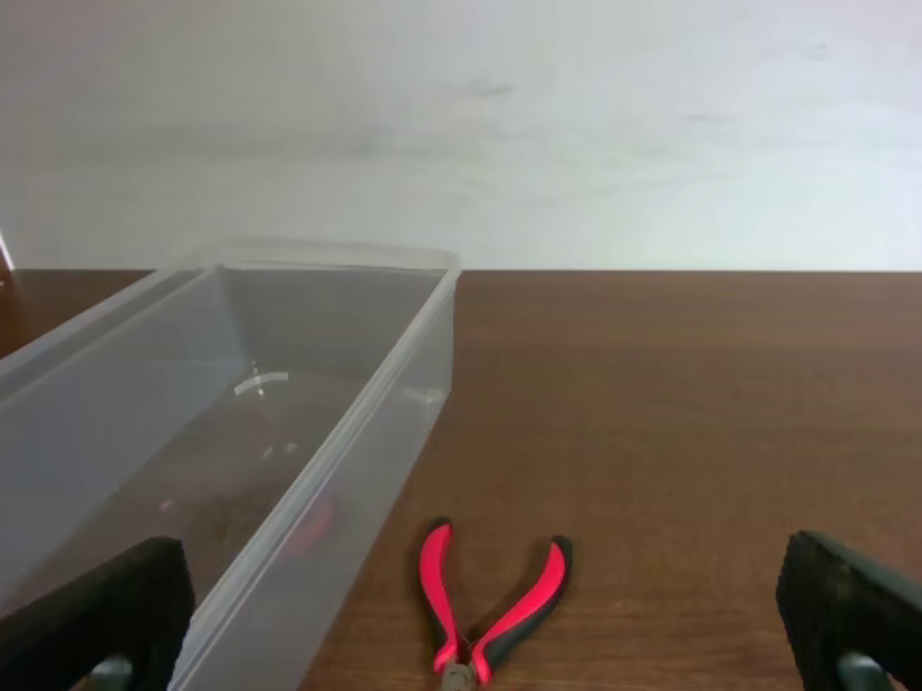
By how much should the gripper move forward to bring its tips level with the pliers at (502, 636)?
0.112 m.
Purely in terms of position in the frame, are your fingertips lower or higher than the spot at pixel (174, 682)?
Higher.
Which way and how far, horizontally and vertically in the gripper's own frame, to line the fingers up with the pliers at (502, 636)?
Right 0.006 m and down 0.154 m.
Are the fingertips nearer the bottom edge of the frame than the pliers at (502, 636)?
No.
